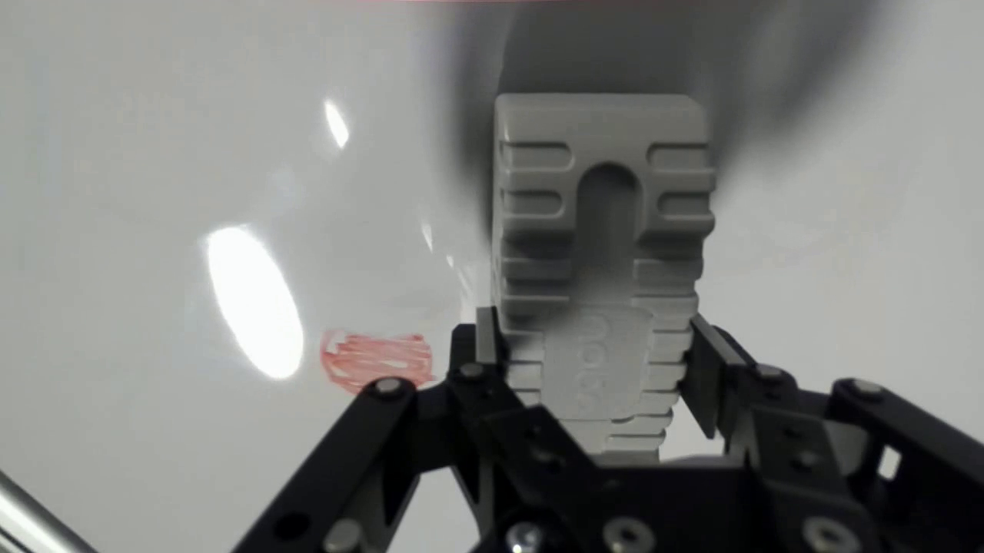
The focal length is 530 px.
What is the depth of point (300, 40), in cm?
14.9
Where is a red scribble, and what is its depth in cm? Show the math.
Location: (367, 358)
Edges: (321, 361), (431, 361)
Apparent size = 431 - 321 = 110 px
Physical size ≈ 4.2 cm
Depth = focal length × physical size / apparent size = 530 × 4.2 / 110 = 20.2 cm
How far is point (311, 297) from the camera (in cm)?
18.7
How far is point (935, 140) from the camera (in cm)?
19.5
